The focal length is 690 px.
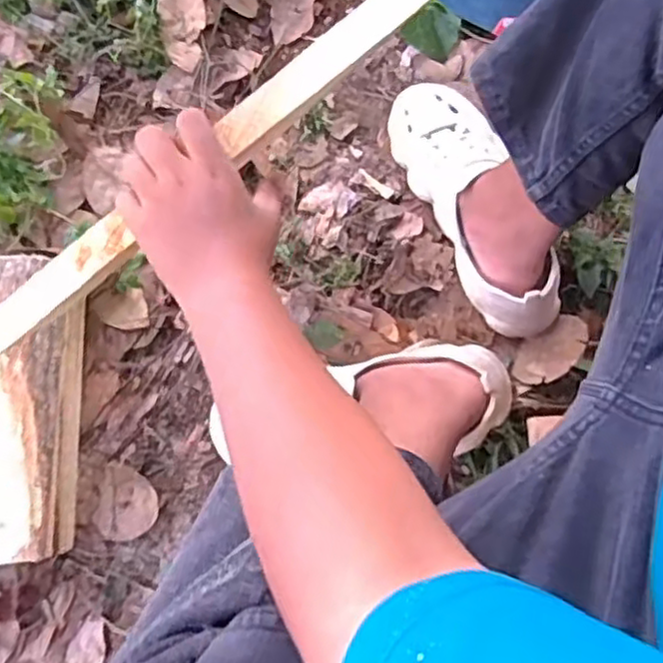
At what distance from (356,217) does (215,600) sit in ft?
1.386

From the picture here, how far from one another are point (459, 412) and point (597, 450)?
0.193 m

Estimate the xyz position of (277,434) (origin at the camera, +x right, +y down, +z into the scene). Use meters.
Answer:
(-0.025, 0.042, 0.348)

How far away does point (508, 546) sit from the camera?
40.1cm

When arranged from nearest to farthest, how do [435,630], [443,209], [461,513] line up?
1. [435,630]
2. [461,513]
3. [443,209]

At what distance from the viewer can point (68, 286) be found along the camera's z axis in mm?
565

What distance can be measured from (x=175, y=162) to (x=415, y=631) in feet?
1.077

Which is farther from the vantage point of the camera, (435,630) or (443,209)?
(443,209)

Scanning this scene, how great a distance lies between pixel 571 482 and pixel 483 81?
329mm

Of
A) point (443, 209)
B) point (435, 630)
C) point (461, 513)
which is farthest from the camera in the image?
point (443, 209)

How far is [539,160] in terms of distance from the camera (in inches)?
22.38

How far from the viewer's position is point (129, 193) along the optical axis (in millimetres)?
500

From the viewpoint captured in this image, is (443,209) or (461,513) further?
(443,209)

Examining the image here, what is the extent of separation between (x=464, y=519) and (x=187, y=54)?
586 millimetres

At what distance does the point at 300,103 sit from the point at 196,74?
0.311 meters

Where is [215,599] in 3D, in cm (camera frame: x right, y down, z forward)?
(-6.0, 12.9, 41.1)

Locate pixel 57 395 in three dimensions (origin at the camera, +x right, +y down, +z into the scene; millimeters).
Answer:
(-256, 48, 692)

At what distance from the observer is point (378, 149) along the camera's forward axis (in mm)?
758

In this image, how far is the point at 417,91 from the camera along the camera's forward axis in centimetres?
71.4

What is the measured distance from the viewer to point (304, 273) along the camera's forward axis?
0.738 m

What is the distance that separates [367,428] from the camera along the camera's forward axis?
1.217ft

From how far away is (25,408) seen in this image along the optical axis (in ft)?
2.242
